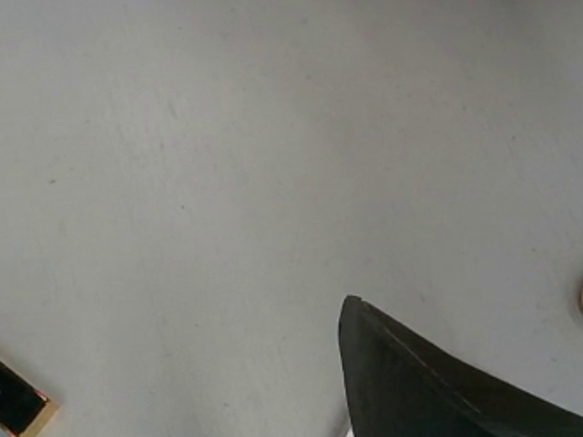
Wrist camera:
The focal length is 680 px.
Prompt: How big is the depth gap between the surface at [513, 129] and the surface at [147, 270] (centimetres)?
Response: 6.5

Prompt: How big is the depth gap between the surface at [227, 9] and the surface at [234, 350] (centimetres)?
Response: 8.4

Prompt: What's the length of the vector from the surface at [227, 9] to the surface at [353, 217] (centimetres)?
Response: 15.2

Prompt: Any idea how far the surface at [234, 350] is from the surface at [147, 270] (centimetres)?
Response: 6.0

